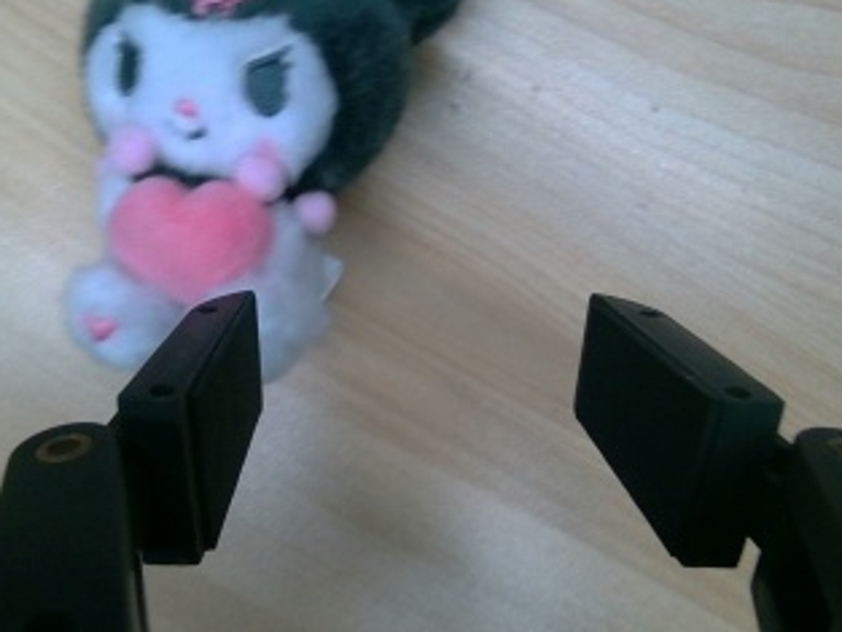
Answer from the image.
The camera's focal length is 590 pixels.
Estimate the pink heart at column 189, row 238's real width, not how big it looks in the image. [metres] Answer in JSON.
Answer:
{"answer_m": 0.03}
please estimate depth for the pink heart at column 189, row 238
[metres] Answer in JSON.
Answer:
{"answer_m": 0.11}
